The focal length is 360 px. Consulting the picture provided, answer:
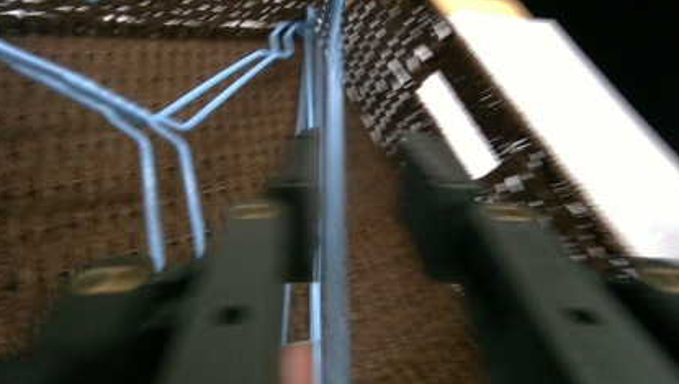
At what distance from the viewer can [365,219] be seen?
0.259 meters

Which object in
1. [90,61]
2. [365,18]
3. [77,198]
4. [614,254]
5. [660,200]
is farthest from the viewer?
[660,200]

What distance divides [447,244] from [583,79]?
670 mm

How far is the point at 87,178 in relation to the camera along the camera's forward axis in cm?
19.8

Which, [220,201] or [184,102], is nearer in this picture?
[220,201]

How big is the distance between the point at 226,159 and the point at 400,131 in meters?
0.131

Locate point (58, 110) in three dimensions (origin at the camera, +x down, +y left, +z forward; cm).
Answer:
(-4.9, 17.0, 21.1)

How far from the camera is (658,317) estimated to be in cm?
5.6

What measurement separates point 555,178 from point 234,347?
0.628ft

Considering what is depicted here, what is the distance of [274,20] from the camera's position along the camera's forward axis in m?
0.319

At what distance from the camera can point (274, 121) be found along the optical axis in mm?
273

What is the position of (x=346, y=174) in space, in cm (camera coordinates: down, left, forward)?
(-1.4, -0.5, 27.5)

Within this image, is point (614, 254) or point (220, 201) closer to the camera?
point (614, 254)

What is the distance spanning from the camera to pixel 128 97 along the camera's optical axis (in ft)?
0.768

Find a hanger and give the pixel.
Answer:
(334,185)

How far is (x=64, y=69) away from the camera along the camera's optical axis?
0.742 ft

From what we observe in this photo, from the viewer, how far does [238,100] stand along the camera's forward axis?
10.61 inches
